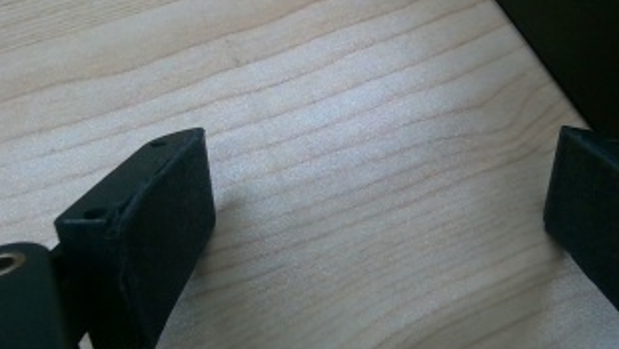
the spot at x=220, y=176 → the table at pixel x=328, y=126 length: 2.9 centimetres
the table at pixel x=328, y=126 distance from viewpoint: 11.1 centimetres
the spot at x=520, y=74 distance to camera: 11.3 centimetres
measured distance the spot at x=426, y=182 to the spot at x=10, y=216: 9.9 centimetres
farther target (the spot at x=562, y=194, the spot at x=426, y=182): the spot at x=426, y=182
camera range to the spot at x=468, y=100: 11.1 centimetres
distance between the spot at x=468, y=100 and the spot at x=562, y=194: 3.9 centimetres
